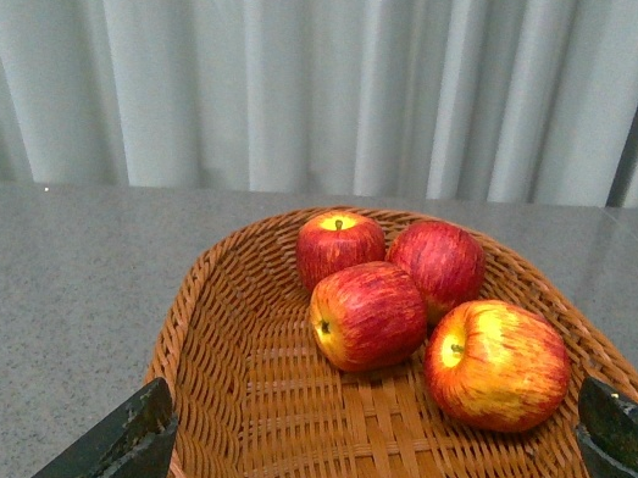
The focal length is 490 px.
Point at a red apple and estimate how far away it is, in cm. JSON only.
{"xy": [495, 360], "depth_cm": 23.7}
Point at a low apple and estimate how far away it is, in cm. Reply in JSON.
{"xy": [338, 239], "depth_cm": 33.9}
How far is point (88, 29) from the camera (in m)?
0.591
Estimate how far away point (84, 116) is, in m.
0.637
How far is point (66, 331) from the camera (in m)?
0.365
